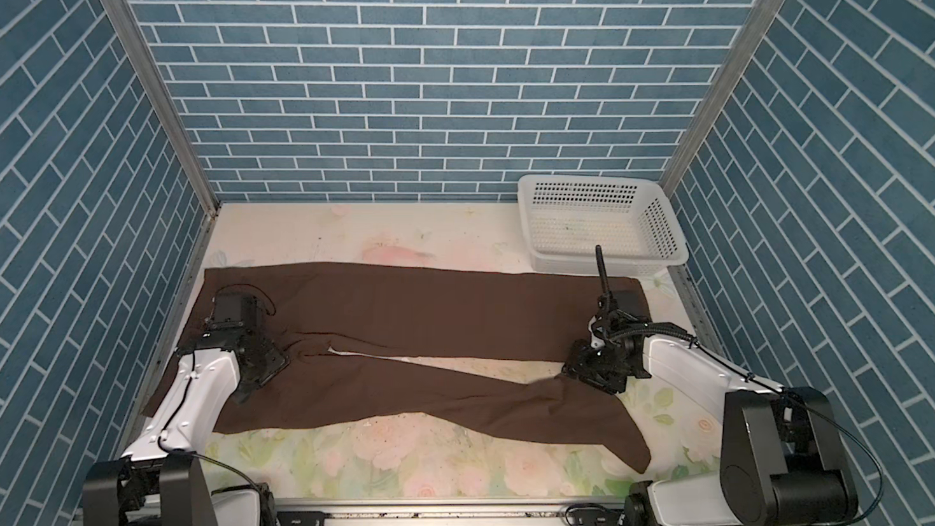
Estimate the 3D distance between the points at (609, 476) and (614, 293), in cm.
33.1
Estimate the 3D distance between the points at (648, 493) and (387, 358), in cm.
50.0
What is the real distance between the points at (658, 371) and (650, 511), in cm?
20.6
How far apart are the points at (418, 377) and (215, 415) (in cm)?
46.8
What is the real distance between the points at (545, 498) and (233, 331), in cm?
59.0
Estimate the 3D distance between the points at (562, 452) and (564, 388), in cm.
11.2
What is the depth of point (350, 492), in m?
0.80
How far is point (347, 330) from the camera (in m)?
1.01
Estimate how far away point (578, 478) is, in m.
0.82
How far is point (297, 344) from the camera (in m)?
0.92
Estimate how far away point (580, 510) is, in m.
0.78
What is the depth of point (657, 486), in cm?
64.8
